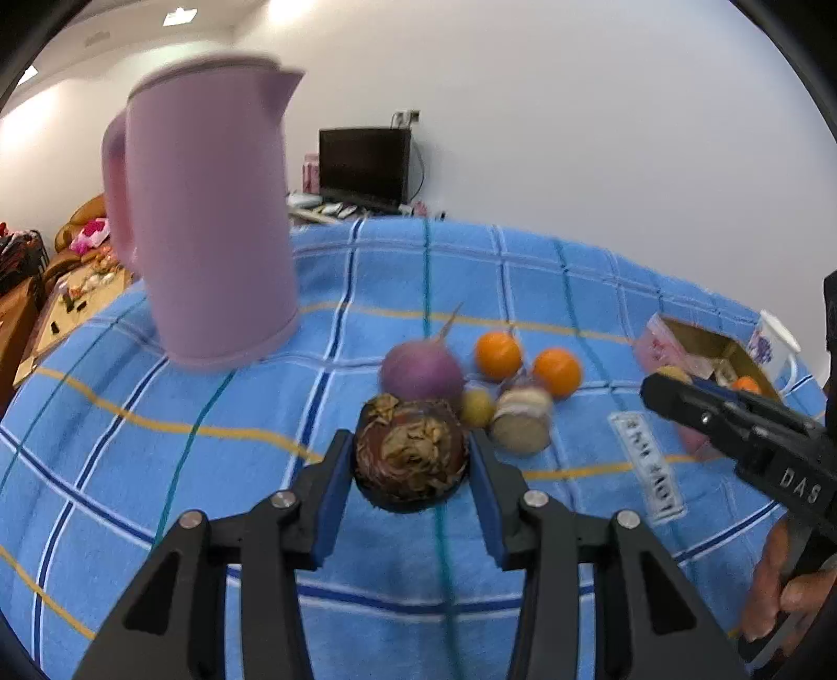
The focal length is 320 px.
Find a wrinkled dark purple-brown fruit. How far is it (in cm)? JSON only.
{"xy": [411, 454], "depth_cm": 10.1}
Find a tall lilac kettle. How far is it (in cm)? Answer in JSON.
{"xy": [193, 154], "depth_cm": 12.9}
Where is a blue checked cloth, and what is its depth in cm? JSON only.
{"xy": [417, 570], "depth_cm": 12.4}
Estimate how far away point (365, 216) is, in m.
1.628
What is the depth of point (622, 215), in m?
1.014
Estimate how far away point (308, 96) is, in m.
1.782
